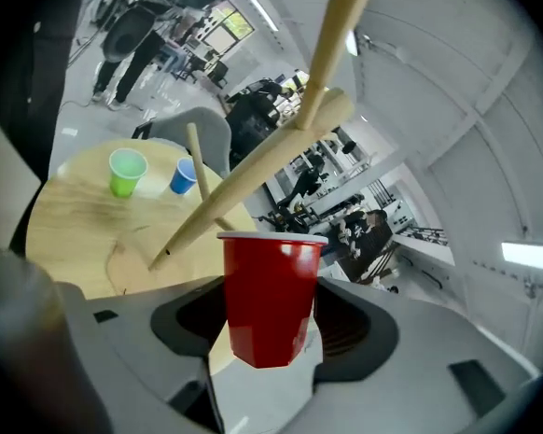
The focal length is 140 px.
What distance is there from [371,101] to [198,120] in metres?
3.430

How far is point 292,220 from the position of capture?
191.3 centimetres

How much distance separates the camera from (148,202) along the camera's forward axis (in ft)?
0.856

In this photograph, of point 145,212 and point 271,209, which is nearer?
point 145,212

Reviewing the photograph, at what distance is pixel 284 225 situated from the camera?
2.219m

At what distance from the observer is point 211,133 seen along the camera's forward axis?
0.712 meters

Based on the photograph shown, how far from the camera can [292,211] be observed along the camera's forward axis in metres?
1.914

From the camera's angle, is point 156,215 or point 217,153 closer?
point 156,215

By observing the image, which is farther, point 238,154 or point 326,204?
point 326,204

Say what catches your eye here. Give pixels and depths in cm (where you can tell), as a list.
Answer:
- slanting peg [257, 177]
- red cup [267, 293]: 8.3 cm

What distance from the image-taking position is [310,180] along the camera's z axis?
196.2 cm

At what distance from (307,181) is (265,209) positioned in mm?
922

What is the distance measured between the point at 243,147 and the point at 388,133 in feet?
9.424

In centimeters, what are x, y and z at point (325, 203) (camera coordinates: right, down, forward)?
(103.3, -24.5, 261.1)

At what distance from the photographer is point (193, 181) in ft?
1.024

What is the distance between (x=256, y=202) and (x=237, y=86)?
15.324 ft

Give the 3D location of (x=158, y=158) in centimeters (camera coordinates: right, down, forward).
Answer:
(-32.7, -16.4, 32.2)

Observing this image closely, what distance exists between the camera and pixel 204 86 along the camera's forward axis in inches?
128.58
